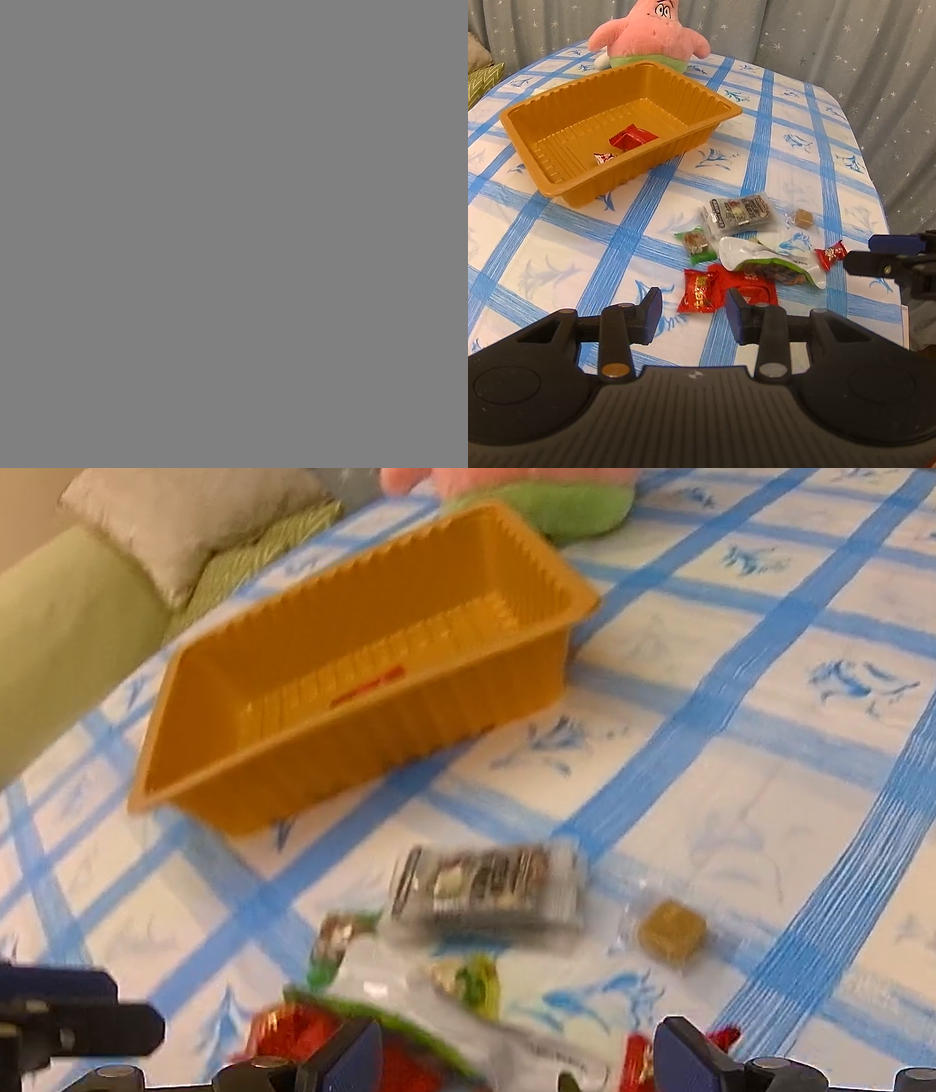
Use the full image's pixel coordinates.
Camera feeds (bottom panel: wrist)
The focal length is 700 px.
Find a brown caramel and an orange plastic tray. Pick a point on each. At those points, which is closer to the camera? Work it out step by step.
Brown caramel: at (670, 932), depth ~ 25.4 cm
Orange plastic tray: at (352, 769), depth ~ 37.6 cm
Compare the depths: 25.4 < 37.6
Closer to the camera: brown caramel
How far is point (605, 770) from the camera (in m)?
0.341
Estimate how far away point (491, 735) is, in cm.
38.7
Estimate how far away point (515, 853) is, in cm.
29.0
